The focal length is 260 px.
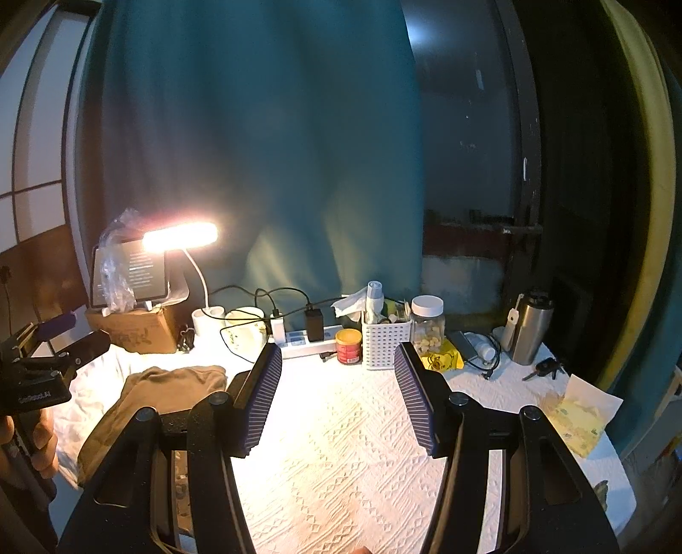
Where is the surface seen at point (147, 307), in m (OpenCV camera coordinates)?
(-0.441, 0.068, 0.491)

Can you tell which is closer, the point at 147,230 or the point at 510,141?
the point at 510,141

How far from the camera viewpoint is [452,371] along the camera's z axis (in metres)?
0.493

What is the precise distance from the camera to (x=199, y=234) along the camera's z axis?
1.488 feet

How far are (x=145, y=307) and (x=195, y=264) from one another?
0.544ft

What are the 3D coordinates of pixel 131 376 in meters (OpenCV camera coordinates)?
(-0.431, 0.204, 0.396)

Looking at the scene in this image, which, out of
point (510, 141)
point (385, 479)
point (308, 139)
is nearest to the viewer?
point (385, 479)

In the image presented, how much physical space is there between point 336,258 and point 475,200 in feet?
1.191

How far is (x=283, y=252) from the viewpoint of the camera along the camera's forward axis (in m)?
0.539

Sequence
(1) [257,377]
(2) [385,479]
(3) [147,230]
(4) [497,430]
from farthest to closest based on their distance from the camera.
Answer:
(3) [147,230]
(2) [385,479]
(1) [257,377]
(4) [497,430]

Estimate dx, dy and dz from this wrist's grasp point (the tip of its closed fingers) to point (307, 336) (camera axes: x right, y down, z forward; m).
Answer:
(-0.071, 0.098, 0.469)

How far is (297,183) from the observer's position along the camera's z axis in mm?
463

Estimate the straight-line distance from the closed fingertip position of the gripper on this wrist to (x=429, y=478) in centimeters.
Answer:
32.2

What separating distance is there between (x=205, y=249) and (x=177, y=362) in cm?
28.1

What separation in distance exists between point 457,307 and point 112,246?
0.928 m

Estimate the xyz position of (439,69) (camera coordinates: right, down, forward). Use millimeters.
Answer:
(236, -484, 432)

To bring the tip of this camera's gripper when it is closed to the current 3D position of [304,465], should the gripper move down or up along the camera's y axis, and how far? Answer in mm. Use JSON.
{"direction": "down", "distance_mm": 244}

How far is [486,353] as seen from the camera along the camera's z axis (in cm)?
49.0

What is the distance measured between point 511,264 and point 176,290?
32.53 inches

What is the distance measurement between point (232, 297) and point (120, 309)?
29.9 centimetres

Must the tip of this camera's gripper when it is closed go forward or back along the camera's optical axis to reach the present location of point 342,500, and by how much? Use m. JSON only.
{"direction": "forward", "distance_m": 0.134}

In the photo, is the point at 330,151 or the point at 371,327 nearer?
the point at 330,151

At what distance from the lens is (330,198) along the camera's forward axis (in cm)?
46.8

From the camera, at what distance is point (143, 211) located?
54.4 cm

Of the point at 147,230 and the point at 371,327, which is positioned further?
the point at 147,230

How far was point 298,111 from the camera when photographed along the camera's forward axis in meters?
0.403

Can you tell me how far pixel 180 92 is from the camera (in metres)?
0.411
